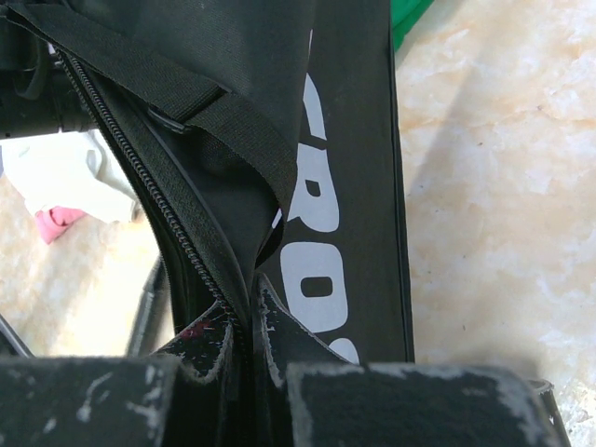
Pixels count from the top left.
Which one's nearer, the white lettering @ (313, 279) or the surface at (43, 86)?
the white lettering @ (313, 279)

